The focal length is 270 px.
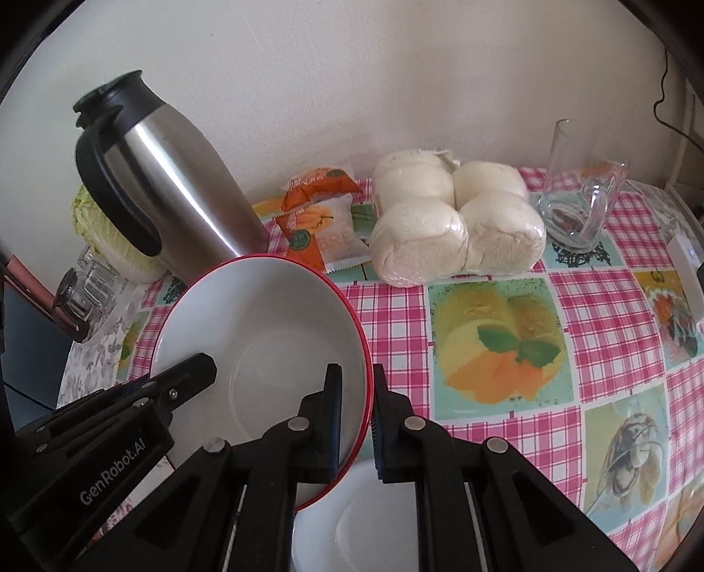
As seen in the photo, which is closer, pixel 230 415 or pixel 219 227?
pixel 230 415

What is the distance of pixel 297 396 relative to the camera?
14.0 centimetres

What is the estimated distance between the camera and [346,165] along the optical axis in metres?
0.37

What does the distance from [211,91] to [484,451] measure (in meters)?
0.44

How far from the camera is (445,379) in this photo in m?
0.18

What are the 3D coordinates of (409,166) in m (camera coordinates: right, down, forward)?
(0.050, -0.105, 0.217)

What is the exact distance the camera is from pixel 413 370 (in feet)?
0.63

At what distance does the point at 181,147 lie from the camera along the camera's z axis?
186 mm

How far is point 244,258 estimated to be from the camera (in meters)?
0.12

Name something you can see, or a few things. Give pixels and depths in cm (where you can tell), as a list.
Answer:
- checked tablecloth [594,308]
- bowl [263,325]: 15.4 cm
- glass mug [581,206]
- white dish [352,519]: 11.8 cm

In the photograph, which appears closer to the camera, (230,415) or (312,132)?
(230,415)

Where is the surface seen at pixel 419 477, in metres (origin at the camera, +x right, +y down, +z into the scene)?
(0.018, 0.051, 0.058)

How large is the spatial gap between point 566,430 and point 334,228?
0.26 meters

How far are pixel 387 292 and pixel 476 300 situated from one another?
3.06 inches

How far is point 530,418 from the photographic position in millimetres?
145

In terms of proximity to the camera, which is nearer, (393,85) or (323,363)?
(323,363)

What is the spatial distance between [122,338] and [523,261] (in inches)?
20.86

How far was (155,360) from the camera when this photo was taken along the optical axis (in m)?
0.11
